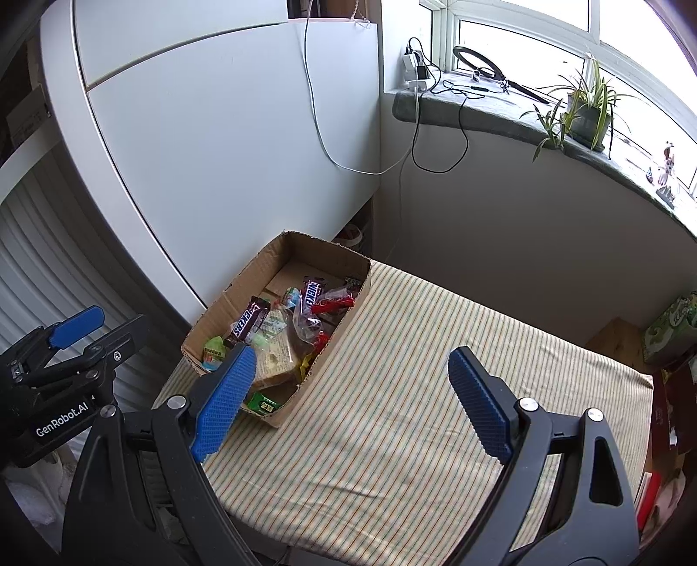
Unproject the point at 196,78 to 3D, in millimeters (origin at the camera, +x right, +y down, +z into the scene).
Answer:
(-182, -234, 215)

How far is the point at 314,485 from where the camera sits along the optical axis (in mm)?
243

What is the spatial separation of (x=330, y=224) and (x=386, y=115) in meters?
0.34

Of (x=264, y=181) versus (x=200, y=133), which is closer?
(x=200, y=133)

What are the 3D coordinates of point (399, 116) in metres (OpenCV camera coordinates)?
(0.128, -0.409, 0.598)

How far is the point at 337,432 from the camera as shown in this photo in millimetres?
287

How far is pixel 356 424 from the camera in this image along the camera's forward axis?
0.29 meters

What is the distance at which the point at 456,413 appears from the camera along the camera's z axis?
29.2 centimetres

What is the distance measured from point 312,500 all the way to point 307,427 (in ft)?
0.32

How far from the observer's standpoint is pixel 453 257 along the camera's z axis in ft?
2.72

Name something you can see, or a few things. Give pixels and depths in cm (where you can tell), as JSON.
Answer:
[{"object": "green box", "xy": [671, 331]}, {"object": "small green packet", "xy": [262, 404], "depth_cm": 29.3}, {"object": "white cabinet", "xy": [218, 153], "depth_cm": 30.3}, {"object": "shallow cardboard box", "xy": [238, 290], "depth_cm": 38.2}, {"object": "striped tablecloth", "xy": [414, 370], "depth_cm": 33.6}, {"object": "potted plant", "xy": [584, 113]}]

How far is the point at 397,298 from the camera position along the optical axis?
0.41 metres

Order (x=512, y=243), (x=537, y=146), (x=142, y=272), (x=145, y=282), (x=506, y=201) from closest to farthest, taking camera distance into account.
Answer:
(x=142, y=272) → (x=145, y=282) → (x=537, y=146) → (x=506, y=201) → (x=512, y=243)

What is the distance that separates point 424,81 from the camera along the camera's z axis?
557 mm

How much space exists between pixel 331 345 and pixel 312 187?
33.6 cm

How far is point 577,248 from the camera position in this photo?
54.4cm

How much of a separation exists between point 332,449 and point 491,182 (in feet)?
2.20

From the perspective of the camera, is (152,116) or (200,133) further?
(200,133)
